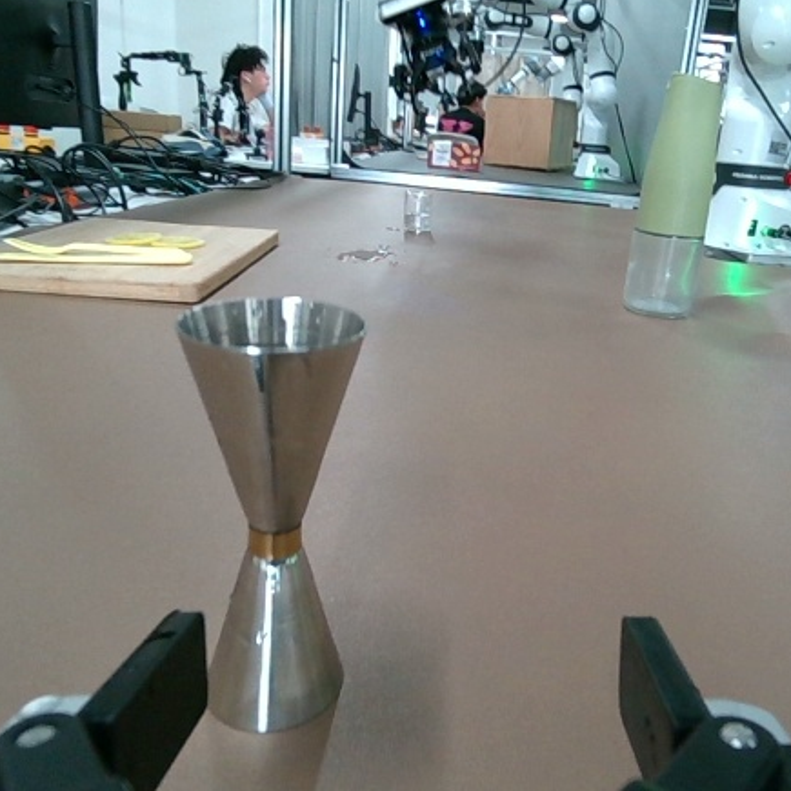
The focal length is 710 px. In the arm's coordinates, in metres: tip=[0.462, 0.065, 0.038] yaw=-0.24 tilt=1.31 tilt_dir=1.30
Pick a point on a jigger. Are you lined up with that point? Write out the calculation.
Jigger: at (270, 362)
Where the gripper would land if it went straight down: (408, 788)
Offset right in the picture ≈ -0.036 m
Offset up in the picture ≈ 0.015 m
Picture right, in the arm's axes = (cos(yaw), sin(yaw)) = (cos(-0.24), sin(-0.24)) = (0.971, -0.238)
Picture up, in the arm's axes = (-sin(yaw), cos(yaw)) = (0.238, 0.971)
Move = offset right * picture right + offset up * picture up = -0.036 * (0.971, -0.238) + 0.015 * (0.238, 0.971) = (-0.031, 0.023) m
Target = tip + move = (0.462, 0.065) + (-0.031, 0.023) = (0.431, 0.088) m
Distance to move = sqrt((-0.031)^2 + 0.023^2) = 0.039 m
Lined up (within 0.02 m)? 0.039 >= 0.02, so no
